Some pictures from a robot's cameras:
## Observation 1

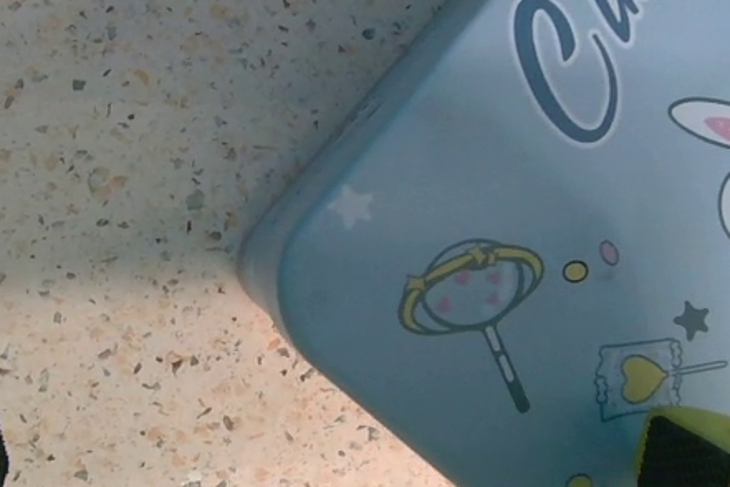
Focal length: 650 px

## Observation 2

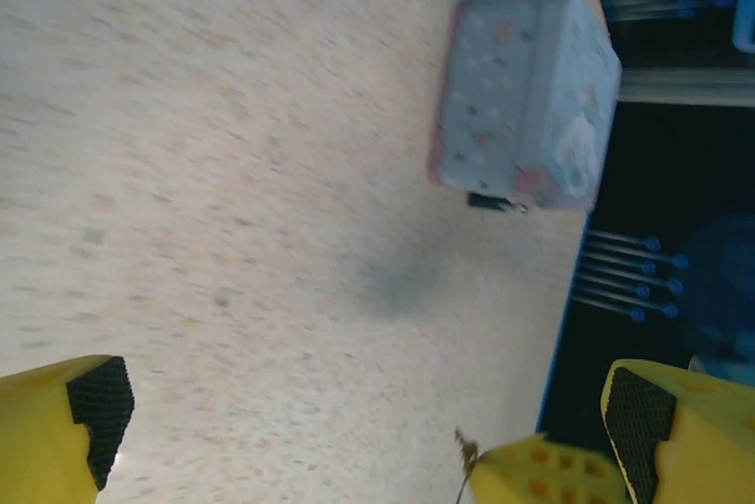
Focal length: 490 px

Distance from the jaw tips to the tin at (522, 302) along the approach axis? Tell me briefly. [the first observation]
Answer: 0.009 metres.
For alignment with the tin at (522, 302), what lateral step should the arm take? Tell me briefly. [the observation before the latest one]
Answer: About 0.030 metres right.
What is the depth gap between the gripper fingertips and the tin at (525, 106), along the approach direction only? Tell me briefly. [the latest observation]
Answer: Approx. 0.218 metres.
